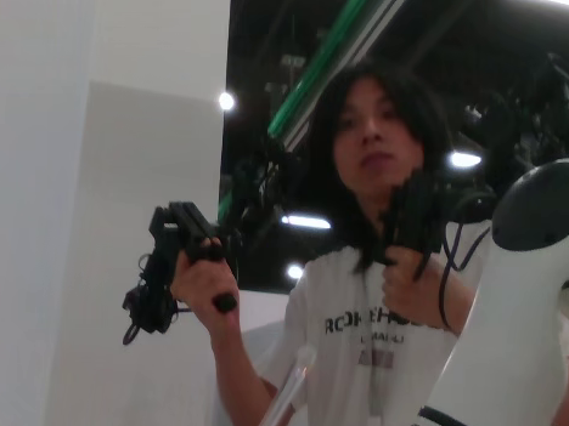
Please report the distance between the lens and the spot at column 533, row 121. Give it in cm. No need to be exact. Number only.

119

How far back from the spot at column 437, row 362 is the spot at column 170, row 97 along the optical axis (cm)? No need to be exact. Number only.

69

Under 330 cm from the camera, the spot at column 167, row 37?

Yes.

